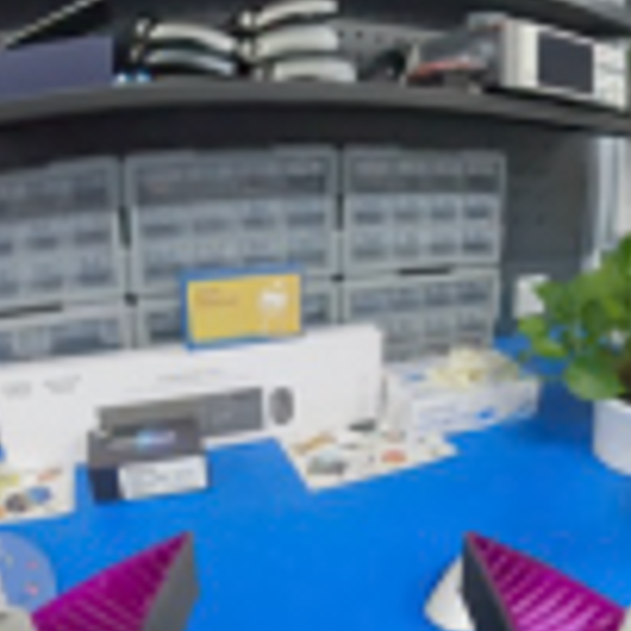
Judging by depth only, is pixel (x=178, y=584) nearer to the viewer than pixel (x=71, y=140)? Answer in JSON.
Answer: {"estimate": true}
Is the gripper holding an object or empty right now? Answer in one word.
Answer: Empty
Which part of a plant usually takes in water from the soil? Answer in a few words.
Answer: The roots
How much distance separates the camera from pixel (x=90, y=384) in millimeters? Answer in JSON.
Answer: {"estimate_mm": 636}
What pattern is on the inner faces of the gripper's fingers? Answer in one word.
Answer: Ridges
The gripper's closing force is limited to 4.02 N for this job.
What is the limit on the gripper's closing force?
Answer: 4.02 N
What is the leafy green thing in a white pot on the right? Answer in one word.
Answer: Plant
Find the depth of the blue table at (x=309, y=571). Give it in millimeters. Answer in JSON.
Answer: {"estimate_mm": 489}
